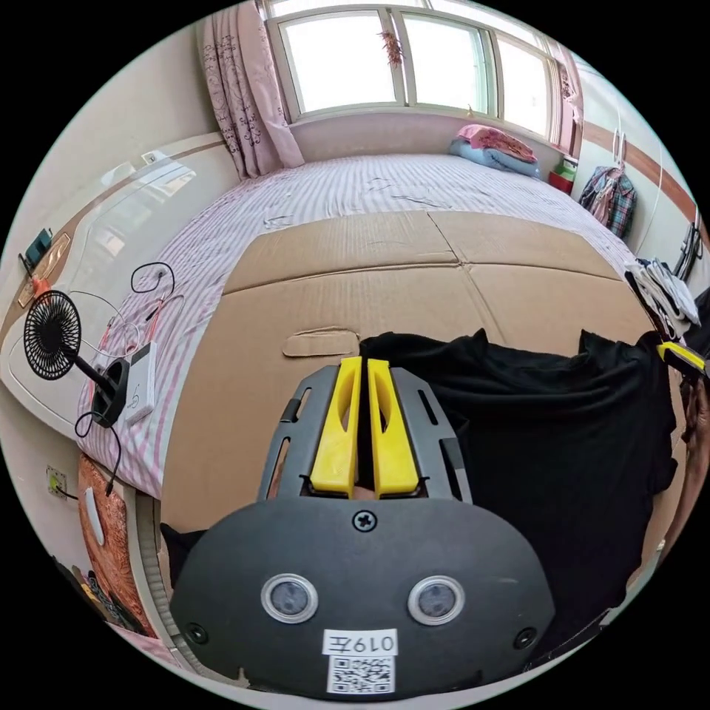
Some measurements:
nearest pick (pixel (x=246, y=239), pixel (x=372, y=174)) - pixel (x=246, y=239)
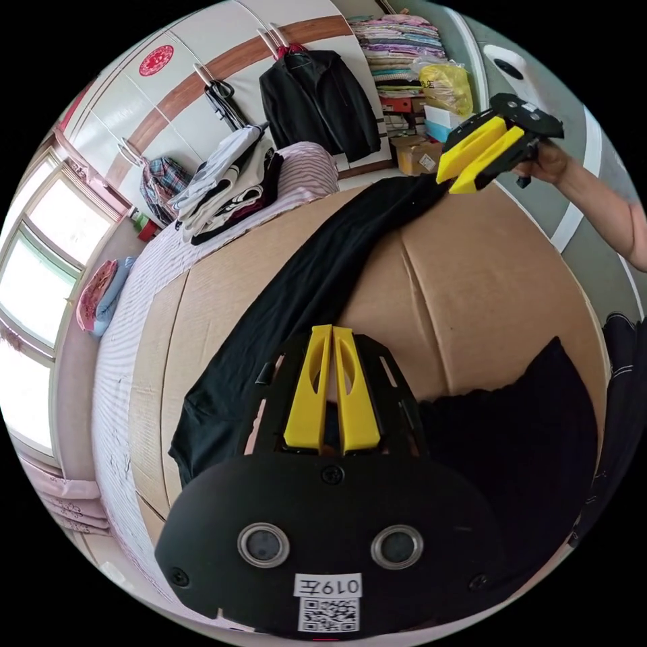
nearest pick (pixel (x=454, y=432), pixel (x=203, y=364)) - pixel (x=454, y=432)
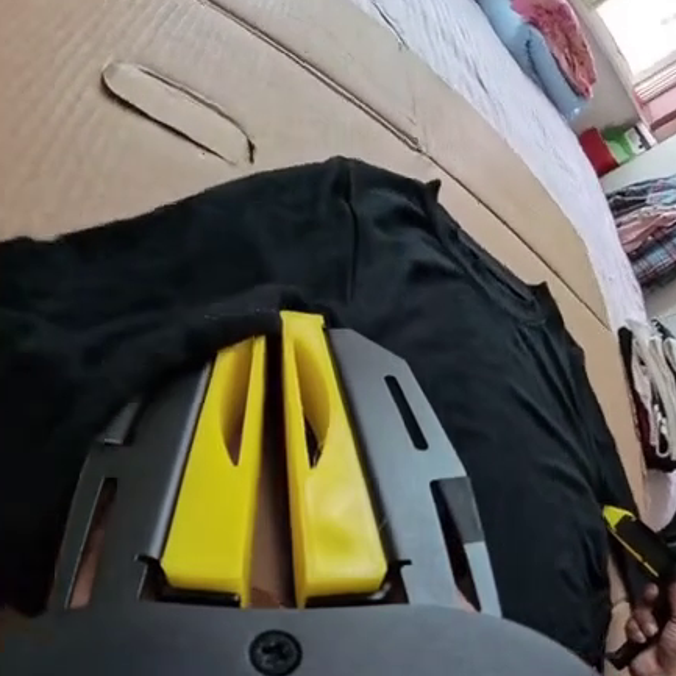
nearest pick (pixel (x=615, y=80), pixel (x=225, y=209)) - pixel (x=225, y=209)
